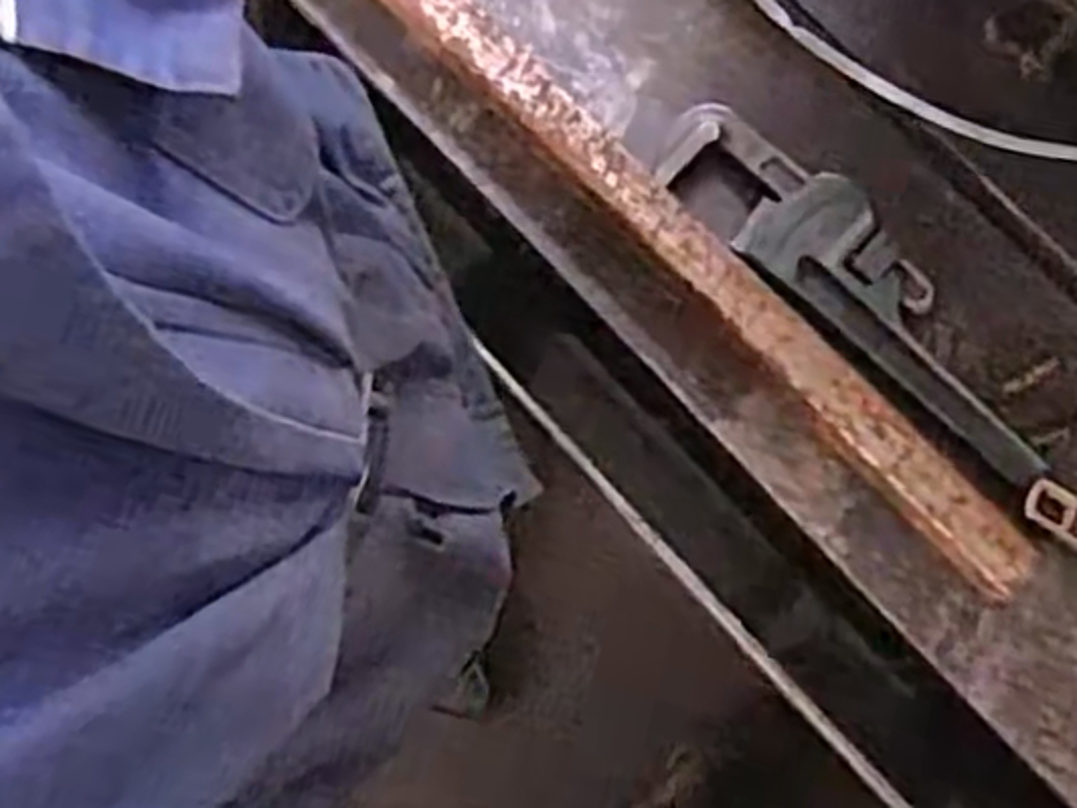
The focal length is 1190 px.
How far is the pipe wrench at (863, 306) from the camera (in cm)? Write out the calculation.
Edge pixels: (664, 140), (1047, 464)
Physical span parallel to the image plane ≈ 38.5 cm
Span in the image = √((1047 - 664)² + (464 - 140)²) = 502 px
Distance from the camera = focal length × physical span / span in the image = 1190 × 38.5 / 502 = 91.3 cm
